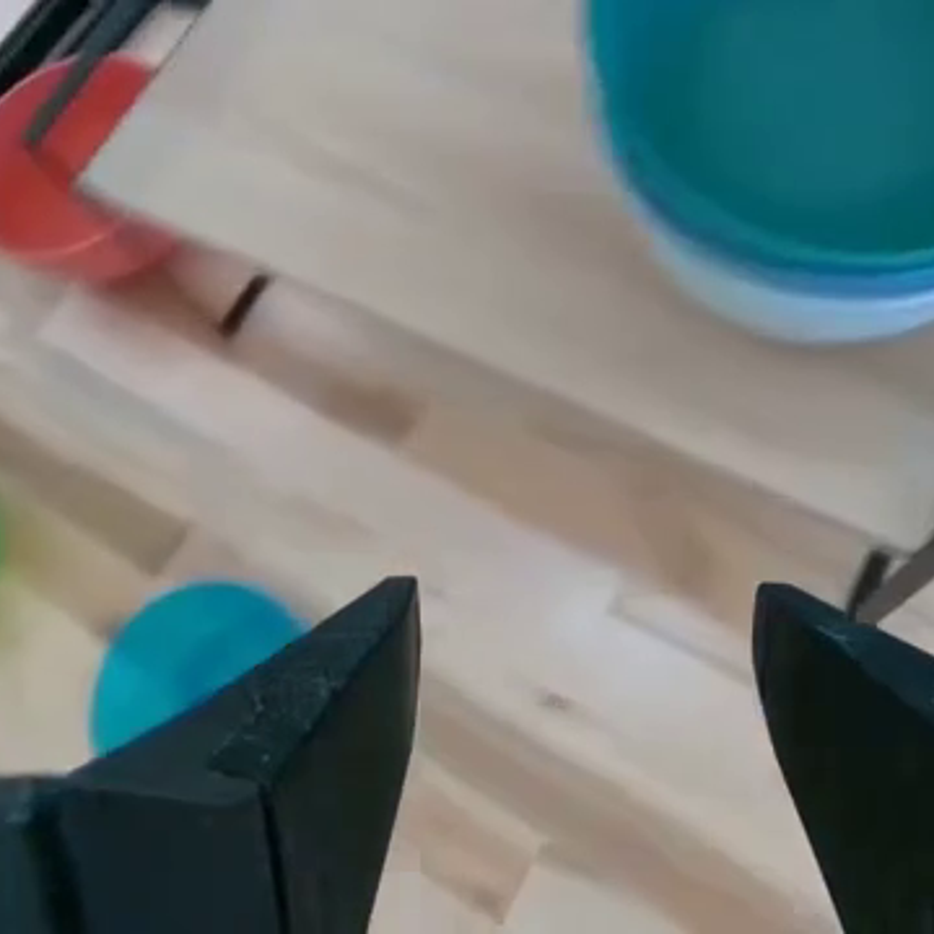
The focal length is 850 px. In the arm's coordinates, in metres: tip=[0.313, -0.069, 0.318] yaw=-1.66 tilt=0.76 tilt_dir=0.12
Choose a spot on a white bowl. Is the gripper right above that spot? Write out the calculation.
White bowl: pixel (795, 315)
Where the gripper would land: (670, 756)
Offset right in the picture: about 0.050 m
Offset up in the picture: about 0.116 m
Picture right, in the arm's axes = (cos(yaw), sin(yaw)) = (cos(-1.66), sin(-1.66)) = (-0.089, -0.996)
Picture up, in the arm's axes = (-sin(yaw), cos(yaw)) = (0.996, -0.089)
Move = offset right * picture right + offset up * picture up = 0.050 * (-0.089, -0.996) + 0.116 * (0.996, -0.089) = (0.111, -0.060) m
New position = tip + move = (0.313, -0.069) + (0.111, -0.060) = (0.424, -0.129) m
Length of the move = sqrt(0.111^2 + (-0.060)^2) = 0.126 m
Lined up (within 0.02 m)? 0.126 >= 0.02, so no
